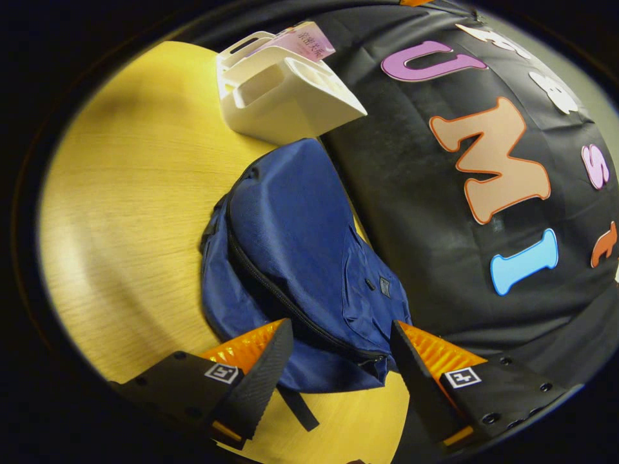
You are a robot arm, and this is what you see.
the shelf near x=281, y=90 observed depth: 21 cm.
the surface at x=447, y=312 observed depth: 49 cm.
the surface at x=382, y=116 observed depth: 47 cm.
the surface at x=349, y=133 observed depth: 53 cm.
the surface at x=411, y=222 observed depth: 50 cm.
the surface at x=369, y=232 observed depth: 57 cm.
